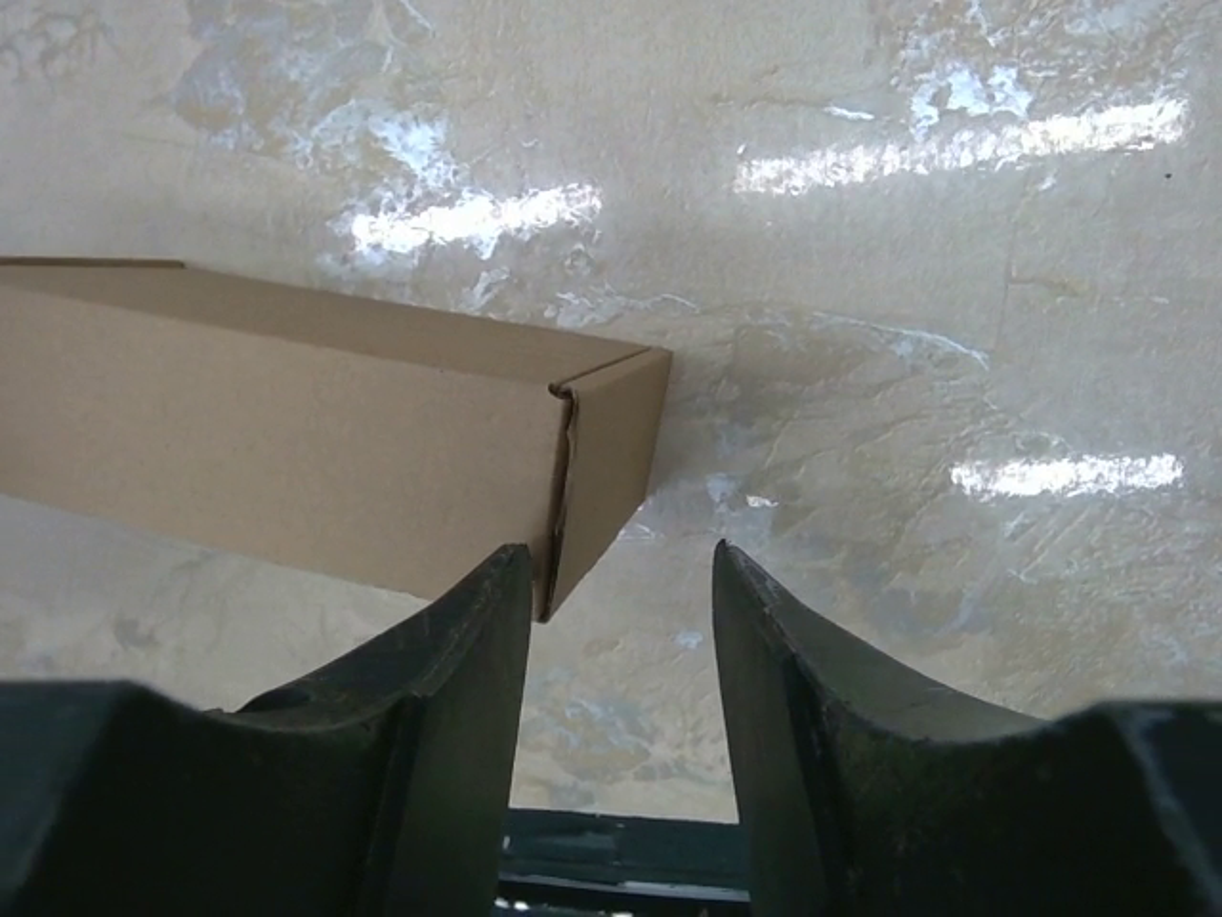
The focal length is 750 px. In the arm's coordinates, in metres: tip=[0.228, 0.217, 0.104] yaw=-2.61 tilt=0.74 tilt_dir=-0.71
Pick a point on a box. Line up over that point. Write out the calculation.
Box: at (363, 440)
Spot straight below the gripper: (705, 474)
Error right in the image: about -0.055 m
Error up in the image: about 0.022 m
Image right, in the arm's axes = (cos(yaw), sin(yaw)) = (cos(-2.61), sin(-2.61)) = (-0.862, -0.507)
Image up, in the arm's axes = (-sin(yaw), cos(yaw)) = (0.507, -0.862)
Move = error right * image right + error up * image up = -0.055 * (-0.862, -0.507) + 0.022 * (0.507, -0.862) = (0.059, 0.009) m
Goal = tip + move = (0.228, 0.217) + (0.059, 0.009) = (0.287, 0.226) m
Length of the move = sqrt(0.059^2 + 0.009^2) = 0.060 m
Lined up to begin with (within 0.02 m)? 0.060 >= 0.02, so no
